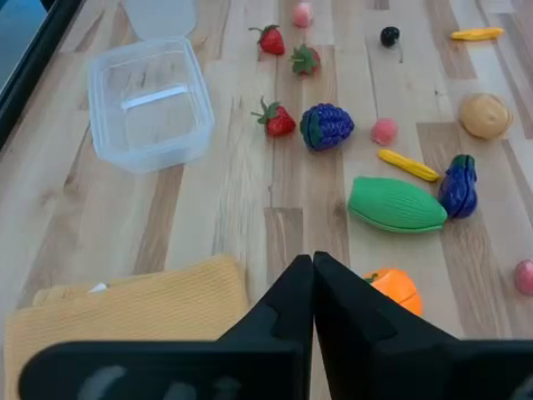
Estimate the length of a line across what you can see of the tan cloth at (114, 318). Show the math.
True span ≈ 18.1 cm
Endpoints: (4, 354), (242, 277)
Span in the image = √((242 − 4)² + (354 − 277)²) = 250 px
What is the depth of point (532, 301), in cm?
31.4
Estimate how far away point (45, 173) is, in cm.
40.5
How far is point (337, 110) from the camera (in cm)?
38.1
